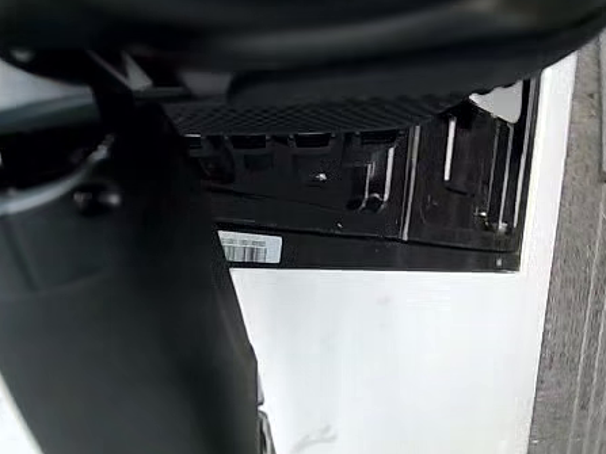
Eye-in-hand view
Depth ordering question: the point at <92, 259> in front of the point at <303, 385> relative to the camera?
yes
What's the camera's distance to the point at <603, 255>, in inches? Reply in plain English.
From where the picture was taken, the point at <603, 255> is about 20.4 in away.
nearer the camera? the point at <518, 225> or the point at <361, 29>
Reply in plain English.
Between the point at <518, 225> and the point at <361, 29>, the one closer to the camera is the point at <361, 29>.
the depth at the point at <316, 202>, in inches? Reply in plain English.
From where the picture was taken, the point at <316, 202> is about 9.6 in away.
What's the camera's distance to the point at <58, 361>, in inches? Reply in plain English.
The distance from the camera to the point at <58, 361> is 1.9 in.
